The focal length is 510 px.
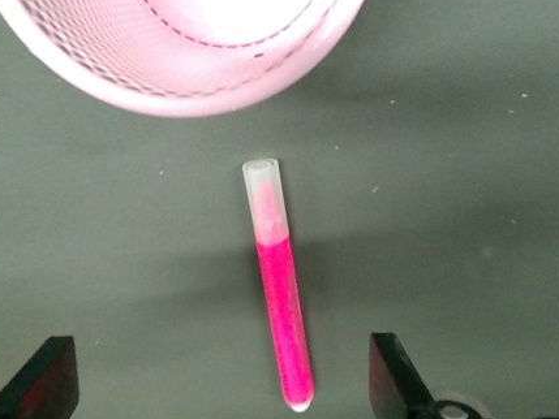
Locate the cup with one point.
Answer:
(46, 3)

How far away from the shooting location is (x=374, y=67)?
203 mm

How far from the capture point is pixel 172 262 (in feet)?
0.798

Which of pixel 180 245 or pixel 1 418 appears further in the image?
pixel 180 245

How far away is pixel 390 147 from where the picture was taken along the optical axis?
217 millimetres

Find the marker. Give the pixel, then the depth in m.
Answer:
[280,289], 0.238 m

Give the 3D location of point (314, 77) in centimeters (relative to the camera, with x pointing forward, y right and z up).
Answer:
(20.6, 1.4, 5.4)

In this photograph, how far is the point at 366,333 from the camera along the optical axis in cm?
25.6

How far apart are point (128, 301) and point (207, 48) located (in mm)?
133

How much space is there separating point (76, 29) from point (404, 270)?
0.177 m

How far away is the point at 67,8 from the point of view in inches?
4.97

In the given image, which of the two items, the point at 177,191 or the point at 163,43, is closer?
the point at 163,43

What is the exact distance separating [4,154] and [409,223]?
0.187 meters

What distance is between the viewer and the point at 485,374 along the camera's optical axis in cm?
26.3

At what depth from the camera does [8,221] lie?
23.6 cm

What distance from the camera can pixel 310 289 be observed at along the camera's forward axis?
24.7 centimetres

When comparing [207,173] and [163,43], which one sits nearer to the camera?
[163,43]

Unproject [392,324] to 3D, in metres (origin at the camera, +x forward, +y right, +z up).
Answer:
(0.253, 0.055, -0.056)

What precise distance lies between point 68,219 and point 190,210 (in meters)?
0.059
